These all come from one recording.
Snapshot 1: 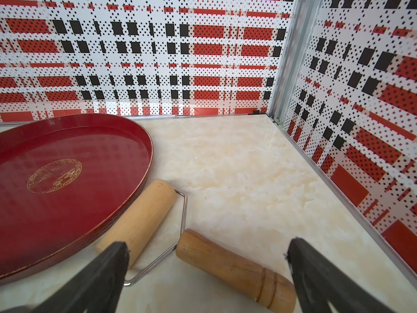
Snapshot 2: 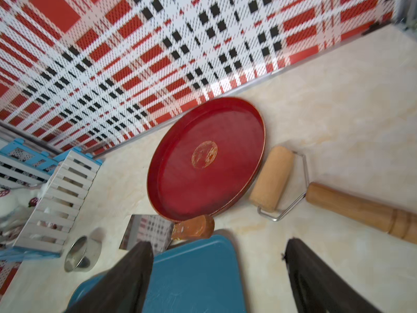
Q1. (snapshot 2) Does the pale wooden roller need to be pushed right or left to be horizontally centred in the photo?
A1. left

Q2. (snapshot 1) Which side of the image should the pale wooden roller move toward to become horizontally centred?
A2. right

